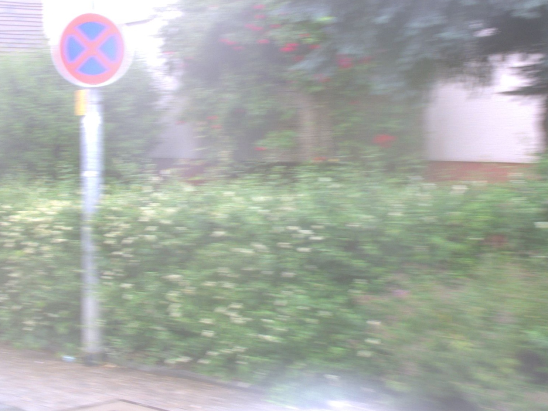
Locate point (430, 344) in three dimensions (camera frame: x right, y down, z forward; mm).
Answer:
(874, 771, 7099)

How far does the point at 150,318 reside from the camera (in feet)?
31.2

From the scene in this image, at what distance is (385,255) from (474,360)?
1.03 metres

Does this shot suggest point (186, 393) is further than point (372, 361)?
Yes

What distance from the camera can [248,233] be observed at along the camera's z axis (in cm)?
843

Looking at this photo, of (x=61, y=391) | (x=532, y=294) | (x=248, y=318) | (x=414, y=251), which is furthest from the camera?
(x=61, y=391)

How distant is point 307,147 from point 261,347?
393 inches

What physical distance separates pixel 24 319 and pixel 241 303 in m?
3.51

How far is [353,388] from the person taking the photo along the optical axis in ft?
25.9

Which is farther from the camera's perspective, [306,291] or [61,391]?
[61,391]

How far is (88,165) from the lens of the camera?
743 inches

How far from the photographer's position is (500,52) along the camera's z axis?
39.2ft

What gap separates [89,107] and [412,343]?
1212 centimetres

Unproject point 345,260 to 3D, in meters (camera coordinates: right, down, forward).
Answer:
(0.43, 0.33, 7.65)

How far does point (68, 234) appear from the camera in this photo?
10.3 meters

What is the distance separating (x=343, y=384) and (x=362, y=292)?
601 millimetres

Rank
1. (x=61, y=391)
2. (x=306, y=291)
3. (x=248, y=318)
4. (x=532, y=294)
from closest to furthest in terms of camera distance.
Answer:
(x=532, y=294) → (x=306, y=291) → (x=248, y=318) → (x=61, y=391)

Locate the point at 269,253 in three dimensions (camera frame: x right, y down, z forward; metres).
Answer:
(-0.03, 0.31, 8.22)

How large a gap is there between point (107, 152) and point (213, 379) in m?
10.0

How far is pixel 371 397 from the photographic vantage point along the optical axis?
784cm

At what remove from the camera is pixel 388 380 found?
775 centimetres

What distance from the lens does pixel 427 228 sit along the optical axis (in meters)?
7.54
